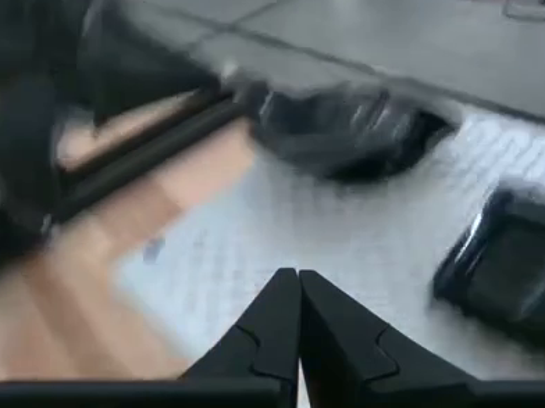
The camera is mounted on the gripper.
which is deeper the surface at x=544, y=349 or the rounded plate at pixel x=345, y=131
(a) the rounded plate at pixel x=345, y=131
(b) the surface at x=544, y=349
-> (a)
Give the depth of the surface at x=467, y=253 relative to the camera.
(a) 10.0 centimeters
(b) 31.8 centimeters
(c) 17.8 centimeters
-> (c)
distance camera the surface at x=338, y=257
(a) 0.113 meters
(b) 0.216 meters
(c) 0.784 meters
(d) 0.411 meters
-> (b)
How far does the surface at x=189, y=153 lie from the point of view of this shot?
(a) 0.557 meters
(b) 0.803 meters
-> (a)
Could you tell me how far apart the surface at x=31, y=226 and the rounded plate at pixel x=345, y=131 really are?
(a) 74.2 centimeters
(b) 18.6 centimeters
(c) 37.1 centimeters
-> (c)
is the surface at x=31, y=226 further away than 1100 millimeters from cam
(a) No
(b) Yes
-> (a)
